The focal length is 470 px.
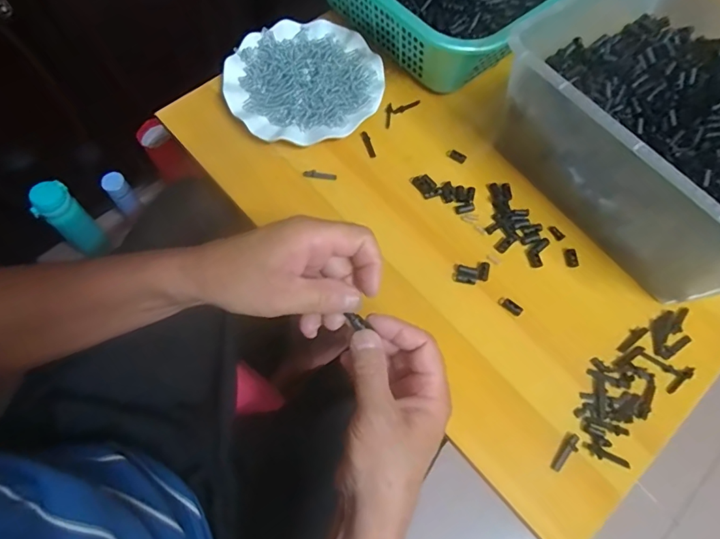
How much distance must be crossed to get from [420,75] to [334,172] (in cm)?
16.2

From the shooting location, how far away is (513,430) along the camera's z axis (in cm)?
42.7

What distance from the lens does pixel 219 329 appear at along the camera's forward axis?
504 mm

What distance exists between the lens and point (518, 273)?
1.563 feet

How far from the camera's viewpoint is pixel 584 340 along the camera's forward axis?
0.45 m

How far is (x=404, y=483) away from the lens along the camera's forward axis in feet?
0.97

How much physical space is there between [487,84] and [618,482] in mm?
442

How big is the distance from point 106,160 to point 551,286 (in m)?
0.89

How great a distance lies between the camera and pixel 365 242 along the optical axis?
0.33 m

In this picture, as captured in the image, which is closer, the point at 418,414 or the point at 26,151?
the point at 418,414

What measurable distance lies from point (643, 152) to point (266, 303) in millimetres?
309

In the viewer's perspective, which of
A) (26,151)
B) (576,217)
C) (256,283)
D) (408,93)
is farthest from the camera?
(26,151)

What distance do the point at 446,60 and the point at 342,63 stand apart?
123 mm

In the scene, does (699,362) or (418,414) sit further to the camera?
(699,362)

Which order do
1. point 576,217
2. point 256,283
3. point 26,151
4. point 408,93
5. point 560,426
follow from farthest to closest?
point 26,151 → point 408,93 → point 576,217 → point 560,426 → point 256,283

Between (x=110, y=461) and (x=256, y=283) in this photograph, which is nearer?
(x=256, y=283)

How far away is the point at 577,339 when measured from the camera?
17.89 inches

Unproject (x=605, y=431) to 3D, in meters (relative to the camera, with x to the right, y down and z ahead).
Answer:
(0.211, 0.139, 0.420)

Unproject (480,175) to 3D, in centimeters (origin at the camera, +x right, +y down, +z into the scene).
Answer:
(13.2, -10.4, 51.7)

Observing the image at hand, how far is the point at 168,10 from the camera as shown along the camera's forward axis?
76.0cm

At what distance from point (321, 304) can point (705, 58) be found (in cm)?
50.8

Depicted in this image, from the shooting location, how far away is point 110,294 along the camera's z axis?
0.31 meters

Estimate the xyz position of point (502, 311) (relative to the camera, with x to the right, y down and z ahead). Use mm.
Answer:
(137, 40, 461)
